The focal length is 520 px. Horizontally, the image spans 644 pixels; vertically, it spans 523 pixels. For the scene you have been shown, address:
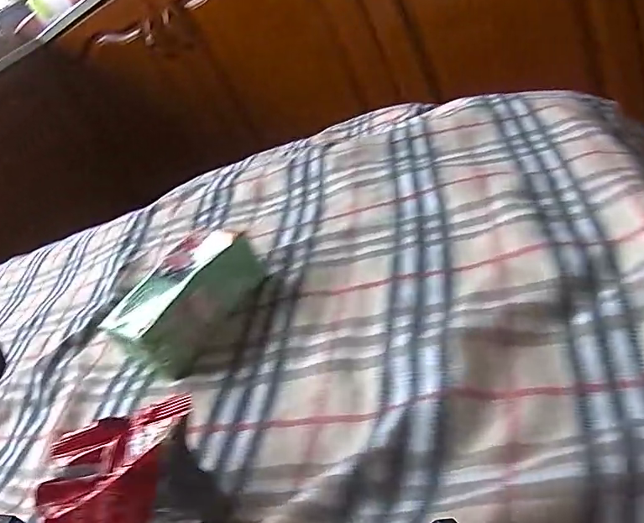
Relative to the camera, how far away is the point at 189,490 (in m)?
0.172

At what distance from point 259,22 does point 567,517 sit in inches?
39.19

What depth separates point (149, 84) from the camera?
3.821 feet

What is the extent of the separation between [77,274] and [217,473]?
296mm

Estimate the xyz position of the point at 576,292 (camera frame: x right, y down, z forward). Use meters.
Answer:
(0.107, 0.008, 0.200)

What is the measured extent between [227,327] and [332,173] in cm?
14.6

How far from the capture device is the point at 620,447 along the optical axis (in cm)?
13.1

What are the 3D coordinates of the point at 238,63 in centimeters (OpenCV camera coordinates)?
(-15.6, -42.1, 102.9)

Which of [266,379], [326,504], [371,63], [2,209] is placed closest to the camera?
[326,504]

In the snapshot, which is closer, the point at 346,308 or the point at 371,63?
the point at 346,308

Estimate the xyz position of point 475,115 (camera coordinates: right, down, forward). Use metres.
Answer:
(0.113, -0.108, 0.357)

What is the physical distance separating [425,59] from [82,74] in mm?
892

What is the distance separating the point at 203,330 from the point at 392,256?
4.13 inches

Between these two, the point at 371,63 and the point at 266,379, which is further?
the point at 371,63

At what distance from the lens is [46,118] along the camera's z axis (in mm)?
1239

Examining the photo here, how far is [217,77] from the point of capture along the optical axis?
3.529 ft

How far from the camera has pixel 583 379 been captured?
170 mm

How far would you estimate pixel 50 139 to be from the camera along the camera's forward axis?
1.250m

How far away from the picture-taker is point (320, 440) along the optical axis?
189mm

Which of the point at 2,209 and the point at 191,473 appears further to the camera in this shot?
the point at 2,209

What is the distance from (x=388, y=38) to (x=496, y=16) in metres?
0.200

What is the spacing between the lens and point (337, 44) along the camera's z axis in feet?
2.988

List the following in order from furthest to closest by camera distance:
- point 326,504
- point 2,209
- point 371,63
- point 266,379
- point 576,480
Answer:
1. point 2,209
2. point 371,63
3. point 266,379
4. point 326,504
5. point 576,480
